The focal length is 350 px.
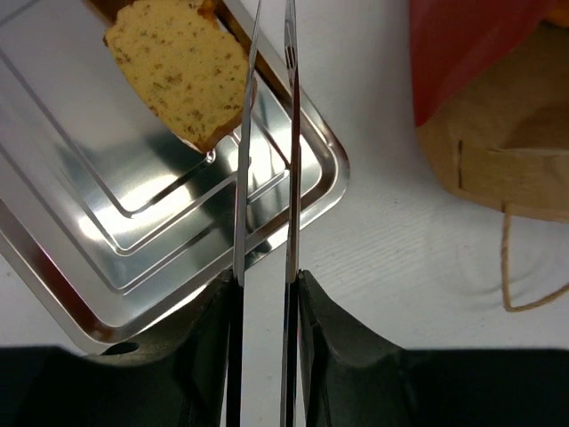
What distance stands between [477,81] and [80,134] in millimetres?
324

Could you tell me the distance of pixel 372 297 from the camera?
0.296 m

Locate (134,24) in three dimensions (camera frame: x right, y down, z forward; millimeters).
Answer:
(-112, -139, 248)

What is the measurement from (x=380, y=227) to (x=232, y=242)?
124 mm

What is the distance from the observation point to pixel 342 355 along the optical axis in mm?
67

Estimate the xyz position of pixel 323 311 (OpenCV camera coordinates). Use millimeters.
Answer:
(9, 27, 99)

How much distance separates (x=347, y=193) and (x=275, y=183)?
61mm

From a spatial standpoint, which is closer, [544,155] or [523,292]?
[544,155]

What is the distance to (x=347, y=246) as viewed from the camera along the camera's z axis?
29.3 cm

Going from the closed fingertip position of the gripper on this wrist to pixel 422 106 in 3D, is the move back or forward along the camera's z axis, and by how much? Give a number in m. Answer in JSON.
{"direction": "forward", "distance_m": 0.047}

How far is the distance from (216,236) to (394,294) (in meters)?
0.159

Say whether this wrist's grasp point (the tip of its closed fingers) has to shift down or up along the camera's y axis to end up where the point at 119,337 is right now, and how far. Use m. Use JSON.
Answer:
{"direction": "down", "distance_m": 0.071}

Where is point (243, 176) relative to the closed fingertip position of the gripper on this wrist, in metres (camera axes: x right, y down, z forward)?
(-0.030, -0.057, 0.133)

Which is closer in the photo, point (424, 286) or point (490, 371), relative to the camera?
point (490, 371)

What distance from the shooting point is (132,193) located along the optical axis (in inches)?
10.80

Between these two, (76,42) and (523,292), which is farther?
(523,292)

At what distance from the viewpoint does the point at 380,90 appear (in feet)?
0.953

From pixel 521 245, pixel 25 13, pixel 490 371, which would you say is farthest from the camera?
pixel 521 245

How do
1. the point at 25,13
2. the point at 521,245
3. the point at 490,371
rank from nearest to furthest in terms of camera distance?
the point at 490,371 < the point at 25,13 < the point at 521,245

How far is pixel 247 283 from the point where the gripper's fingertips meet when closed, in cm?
14.4

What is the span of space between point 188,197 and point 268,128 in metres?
0.085

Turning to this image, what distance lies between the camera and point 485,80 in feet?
0.935

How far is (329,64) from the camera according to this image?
286 mm

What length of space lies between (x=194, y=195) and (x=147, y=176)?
4.0 centimetres

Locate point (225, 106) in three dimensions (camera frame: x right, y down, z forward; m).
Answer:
(-0.048, -0.081, 0.255)

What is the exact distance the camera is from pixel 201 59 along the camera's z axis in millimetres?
252

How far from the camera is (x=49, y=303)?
26.7 cm
